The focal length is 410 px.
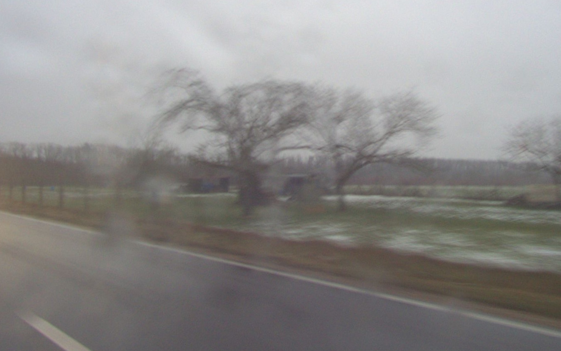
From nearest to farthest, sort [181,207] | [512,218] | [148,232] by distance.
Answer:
[148,232] → [512,218] → [181,207]

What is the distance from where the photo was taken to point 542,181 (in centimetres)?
3287

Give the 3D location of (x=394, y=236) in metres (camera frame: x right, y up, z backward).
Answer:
(4.48, -2.31, -15.99)

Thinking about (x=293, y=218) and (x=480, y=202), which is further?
(x=480, y=202)

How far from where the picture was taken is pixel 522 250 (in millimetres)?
12894

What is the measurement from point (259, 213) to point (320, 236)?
11.6m

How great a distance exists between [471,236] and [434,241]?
2.16 metres

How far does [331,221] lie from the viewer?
72.7 ft

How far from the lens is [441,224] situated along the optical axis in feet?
70.2

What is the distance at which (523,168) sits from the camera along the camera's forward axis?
34.3 meters

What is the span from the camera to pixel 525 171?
3362 cm

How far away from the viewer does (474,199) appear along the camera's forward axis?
4423cm

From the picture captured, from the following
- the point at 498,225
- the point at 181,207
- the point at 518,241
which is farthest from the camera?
the point at 181,207

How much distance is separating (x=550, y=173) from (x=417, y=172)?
1491 centimetres

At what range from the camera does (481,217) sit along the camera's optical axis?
25431 mm

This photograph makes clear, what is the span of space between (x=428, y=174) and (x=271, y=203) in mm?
13172

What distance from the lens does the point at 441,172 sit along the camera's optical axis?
1071 inches

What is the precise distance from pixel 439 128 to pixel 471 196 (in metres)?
20.5

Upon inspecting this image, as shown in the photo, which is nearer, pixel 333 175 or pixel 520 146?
pixel 333 175

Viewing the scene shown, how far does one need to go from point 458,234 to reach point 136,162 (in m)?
66.8

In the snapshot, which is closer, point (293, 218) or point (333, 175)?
point (293, 218)

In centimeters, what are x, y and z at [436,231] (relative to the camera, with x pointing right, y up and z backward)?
(690, -239, -1790)

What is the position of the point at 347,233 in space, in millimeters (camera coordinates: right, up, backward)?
(2743, -2274, -16674)
